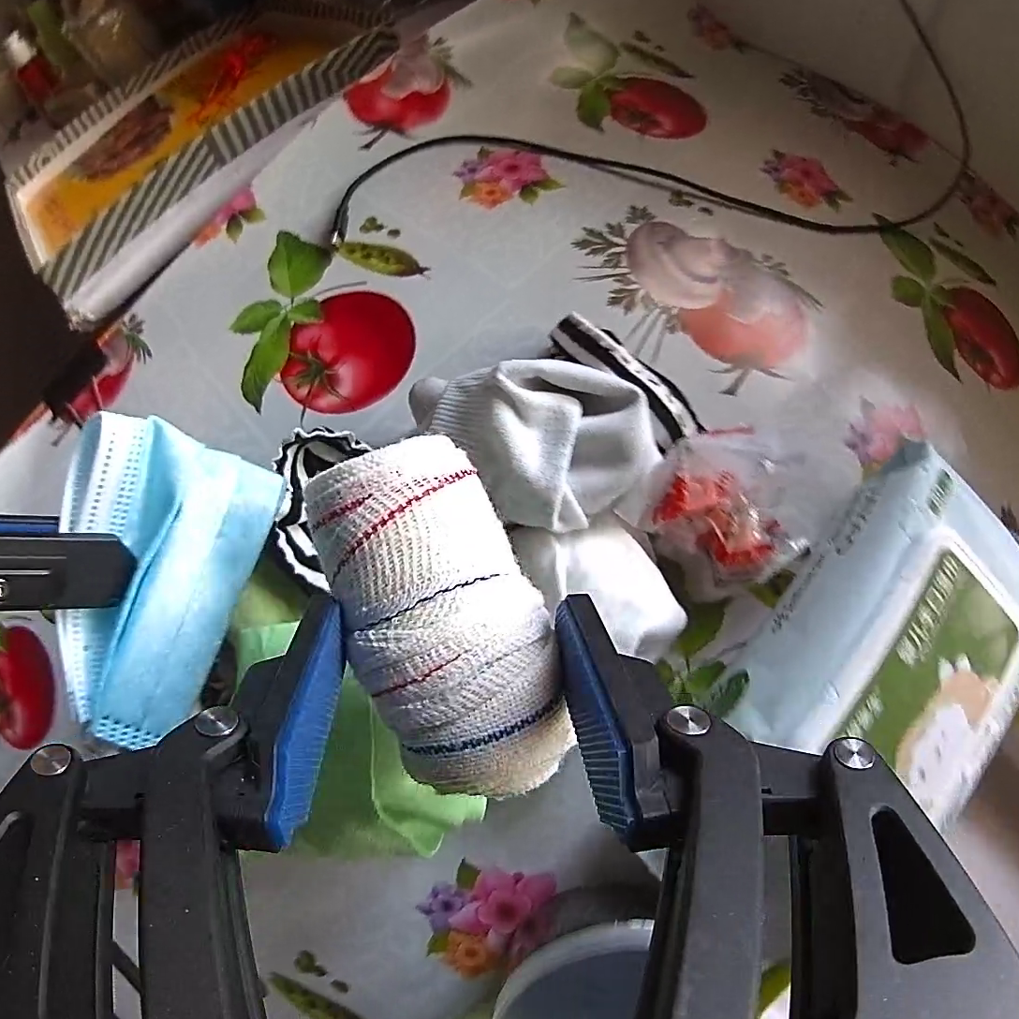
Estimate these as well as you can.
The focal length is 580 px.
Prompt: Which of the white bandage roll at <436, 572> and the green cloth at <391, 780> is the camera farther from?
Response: The green cloth

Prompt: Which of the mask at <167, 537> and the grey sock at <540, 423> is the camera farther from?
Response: The grey sock

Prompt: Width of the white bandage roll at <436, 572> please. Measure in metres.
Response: Approximately 0.041 metres

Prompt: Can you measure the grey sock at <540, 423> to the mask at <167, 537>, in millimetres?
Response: Approximately 115 millimetres

